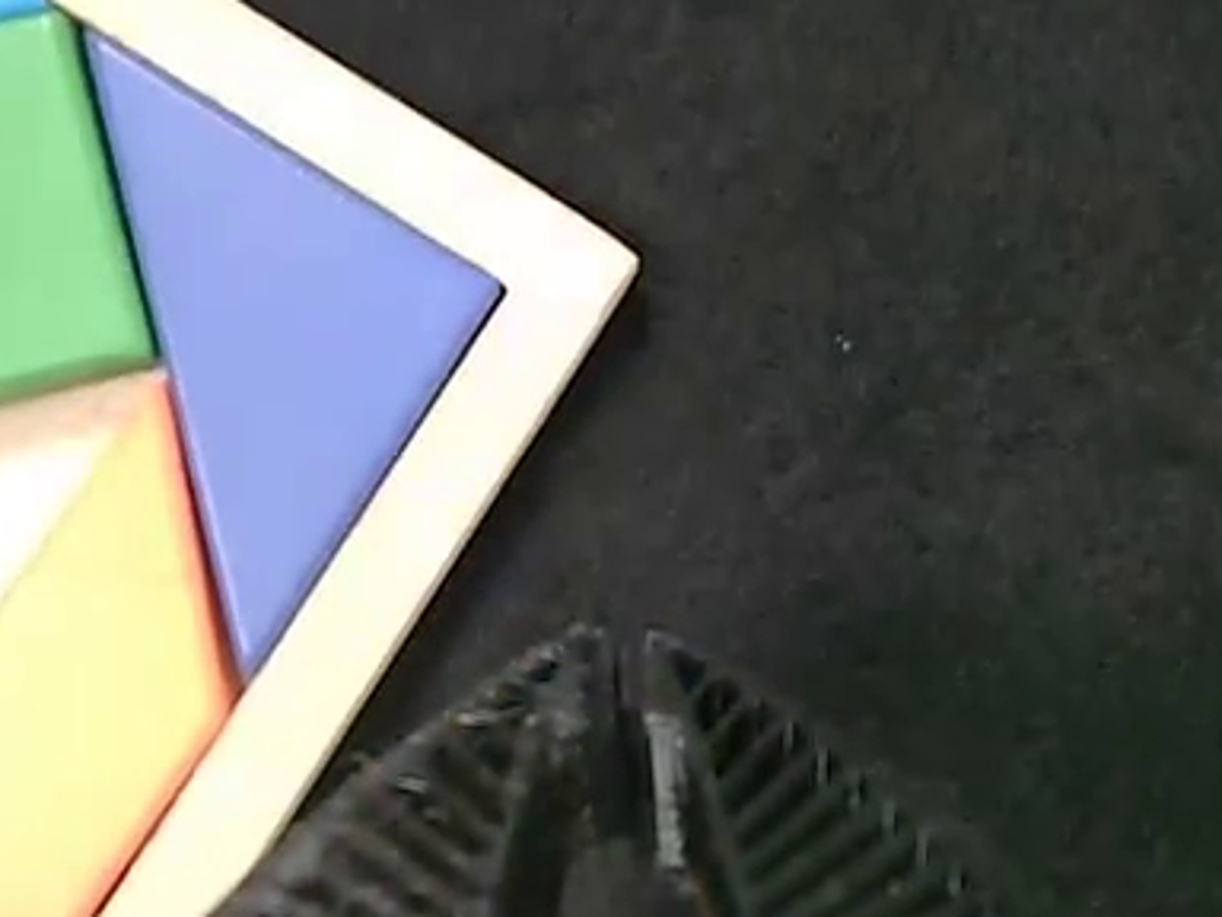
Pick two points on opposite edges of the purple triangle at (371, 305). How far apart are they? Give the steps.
True size ≈ 3.5 cm
Edges: (162, 356), (490, 277)
Apparent size = √((490 − 162)² + (356 − 277)²) = 337 px
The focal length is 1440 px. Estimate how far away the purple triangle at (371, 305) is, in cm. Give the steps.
Depth = focal length × true size ÷ apparent size = 1440 × 3.5 ÷ 337 = 15.0 cm
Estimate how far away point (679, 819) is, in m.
0.117
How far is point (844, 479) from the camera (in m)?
0.161
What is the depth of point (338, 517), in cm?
15.1
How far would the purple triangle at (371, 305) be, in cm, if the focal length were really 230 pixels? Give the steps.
Depth = focal length × true size ÷ apparent size = 230 × 3.5 ÷ 337 = 2.4 cm
